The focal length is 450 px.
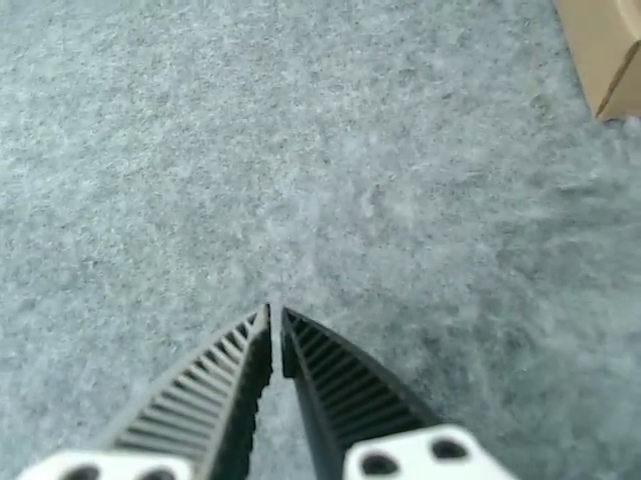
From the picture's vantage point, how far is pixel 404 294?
0.533ft

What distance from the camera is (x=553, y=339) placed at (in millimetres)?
149

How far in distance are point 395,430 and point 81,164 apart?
0.194m

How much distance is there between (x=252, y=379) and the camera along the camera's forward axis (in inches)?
4.27

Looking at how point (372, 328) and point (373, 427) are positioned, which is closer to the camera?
point (373, 427)

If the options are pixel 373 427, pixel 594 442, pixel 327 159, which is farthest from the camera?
pixel 327 159

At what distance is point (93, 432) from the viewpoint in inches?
6.54

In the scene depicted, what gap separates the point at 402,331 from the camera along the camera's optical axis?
15.8cm

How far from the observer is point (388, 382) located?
0.097m

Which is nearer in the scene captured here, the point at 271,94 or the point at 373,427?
the point at 373,427

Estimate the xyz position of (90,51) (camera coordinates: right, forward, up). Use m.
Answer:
(-0.124, 0.245, 0.104)

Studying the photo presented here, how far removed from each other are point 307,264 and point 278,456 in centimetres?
6.7

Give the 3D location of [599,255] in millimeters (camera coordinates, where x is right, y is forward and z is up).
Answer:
(96, 155, -4)

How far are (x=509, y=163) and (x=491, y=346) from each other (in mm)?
70

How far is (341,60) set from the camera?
208mm

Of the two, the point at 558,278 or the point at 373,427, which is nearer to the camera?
the point at 373,427

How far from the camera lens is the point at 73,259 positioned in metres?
0.195

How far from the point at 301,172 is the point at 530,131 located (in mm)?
91

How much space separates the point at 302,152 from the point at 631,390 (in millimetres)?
143

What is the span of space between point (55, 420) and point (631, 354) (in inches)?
7.91

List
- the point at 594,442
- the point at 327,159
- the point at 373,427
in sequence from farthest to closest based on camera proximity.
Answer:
1. the point at 327,159
2. the point at 594,442
3. the point at 373,427

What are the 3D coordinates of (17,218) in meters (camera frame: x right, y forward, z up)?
(-0.140, 0.210, 0.012)

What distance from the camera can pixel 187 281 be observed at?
179 millimetres
